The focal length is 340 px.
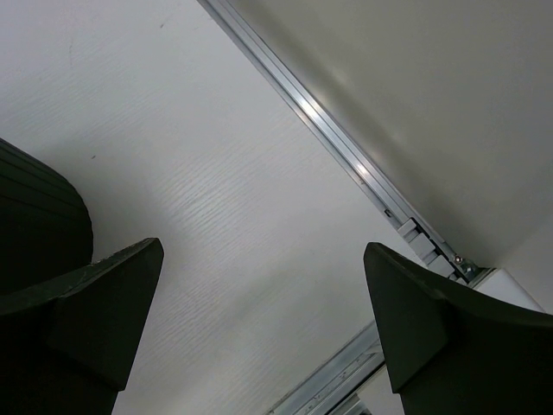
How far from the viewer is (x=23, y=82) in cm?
35.1

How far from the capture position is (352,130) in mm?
381

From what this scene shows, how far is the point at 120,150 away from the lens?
0.341 m

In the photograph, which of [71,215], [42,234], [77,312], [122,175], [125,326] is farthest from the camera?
[122,175]

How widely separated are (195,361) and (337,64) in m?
0.337

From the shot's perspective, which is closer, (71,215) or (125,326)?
(125,326)

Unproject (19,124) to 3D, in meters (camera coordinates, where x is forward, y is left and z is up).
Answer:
(0.343, 0.264, 0.090)

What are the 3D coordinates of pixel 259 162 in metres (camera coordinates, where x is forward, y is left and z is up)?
(0.342, 0.017, 0.051)

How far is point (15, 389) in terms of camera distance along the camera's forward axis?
0.224 feet

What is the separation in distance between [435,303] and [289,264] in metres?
0.244

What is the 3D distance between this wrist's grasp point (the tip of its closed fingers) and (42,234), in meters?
0.188

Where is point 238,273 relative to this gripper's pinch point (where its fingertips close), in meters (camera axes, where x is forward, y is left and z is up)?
(0.174, 0.030, -0.042)

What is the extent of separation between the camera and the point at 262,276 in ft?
1.060

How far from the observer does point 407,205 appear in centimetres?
36.9

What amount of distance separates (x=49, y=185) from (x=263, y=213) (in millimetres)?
185

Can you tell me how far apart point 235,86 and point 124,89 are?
0.116 meters

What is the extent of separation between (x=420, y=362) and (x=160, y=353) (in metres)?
0.276

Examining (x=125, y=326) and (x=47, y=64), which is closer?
(x=125, y=326)

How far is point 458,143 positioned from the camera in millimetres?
330

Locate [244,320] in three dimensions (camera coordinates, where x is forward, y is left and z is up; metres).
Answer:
(0.316, 0.031, -0.101)

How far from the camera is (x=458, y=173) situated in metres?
0.340

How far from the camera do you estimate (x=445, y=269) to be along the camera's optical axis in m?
0.348

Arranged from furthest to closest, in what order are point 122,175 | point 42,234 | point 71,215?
point 122,175 → point 71,215 → point 42,234

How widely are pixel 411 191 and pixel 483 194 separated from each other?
0.069m

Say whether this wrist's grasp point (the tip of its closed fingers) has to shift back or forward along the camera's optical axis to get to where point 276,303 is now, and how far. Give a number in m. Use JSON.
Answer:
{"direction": "forward", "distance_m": 0.170}

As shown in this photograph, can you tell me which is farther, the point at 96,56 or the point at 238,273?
the point at 96,56

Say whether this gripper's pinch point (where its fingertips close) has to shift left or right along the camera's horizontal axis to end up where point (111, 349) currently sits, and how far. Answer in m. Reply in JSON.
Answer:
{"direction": "left", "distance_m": 0.045}
